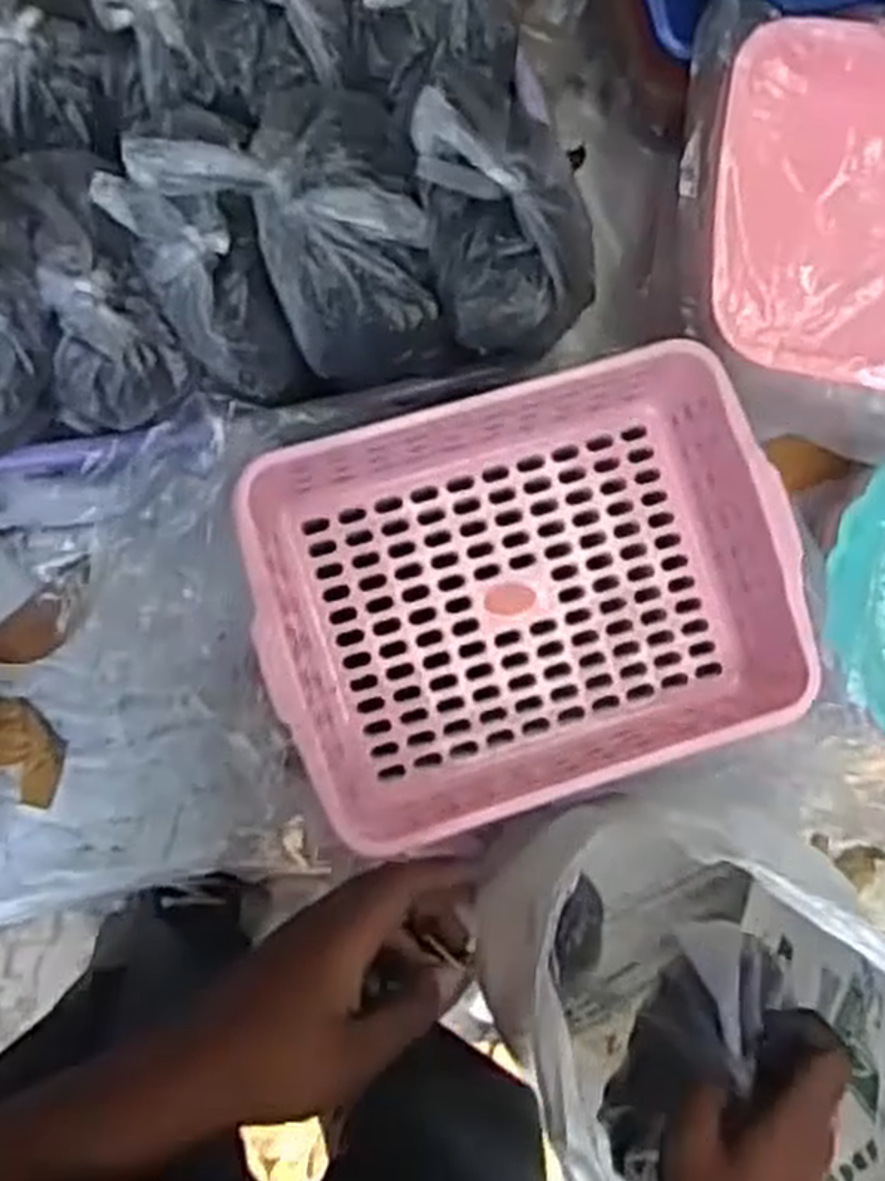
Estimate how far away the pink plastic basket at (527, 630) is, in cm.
71.9
